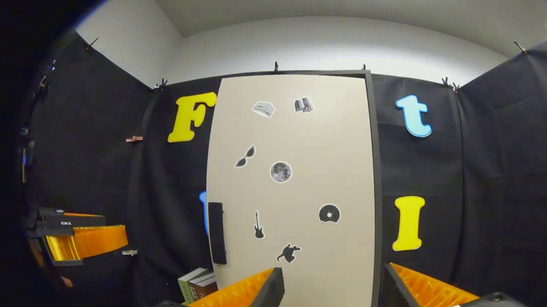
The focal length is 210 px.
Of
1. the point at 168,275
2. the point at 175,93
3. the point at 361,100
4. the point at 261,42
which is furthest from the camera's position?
the point at 261,42

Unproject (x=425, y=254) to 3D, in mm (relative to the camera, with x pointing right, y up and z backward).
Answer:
(762, -598, -747)

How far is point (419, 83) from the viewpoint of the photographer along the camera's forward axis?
96.1cm

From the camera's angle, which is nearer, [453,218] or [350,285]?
[350,285]

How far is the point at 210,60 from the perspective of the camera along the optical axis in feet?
3.50

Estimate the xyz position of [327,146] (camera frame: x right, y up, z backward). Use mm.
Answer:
(111, 16, -423)

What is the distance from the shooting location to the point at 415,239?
2.562 ft

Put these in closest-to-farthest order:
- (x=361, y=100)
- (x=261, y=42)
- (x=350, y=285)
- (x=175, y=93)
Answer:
(x=350, y=285) < (x=361, y=100) < (x=175, y=93) < (x=261, y=42)

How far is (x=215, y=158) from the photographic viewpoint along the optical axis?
433mm

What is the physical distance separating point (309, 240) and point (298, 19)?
1591 millimetres

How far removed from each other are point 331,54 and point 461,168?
1114 millimetres

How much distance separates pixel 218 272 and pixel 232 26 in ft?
4.81

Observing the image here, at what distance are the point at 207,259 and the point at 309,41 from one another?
4.900ft

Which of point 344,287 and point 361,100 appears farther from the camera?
point 361,100

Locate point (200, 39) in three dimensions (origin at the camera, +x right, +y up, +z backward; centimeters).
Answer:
(-50.8, 80.4, -108.2)

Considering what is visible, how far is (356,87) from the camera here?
451 millimetres

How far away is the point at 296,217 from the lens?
0.39m

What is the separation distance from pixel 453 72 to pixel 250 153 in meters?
1.57

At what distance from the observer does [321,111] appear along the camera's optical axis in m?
0.44

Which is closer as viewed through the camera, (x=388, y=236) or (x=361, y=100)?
(x=361, y=100)

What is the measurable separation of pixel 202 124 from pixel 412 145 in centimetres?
102.2

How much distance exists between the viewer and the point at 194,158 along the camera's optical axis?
872 mm

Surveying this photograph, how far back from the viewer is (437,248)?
2.422 ft
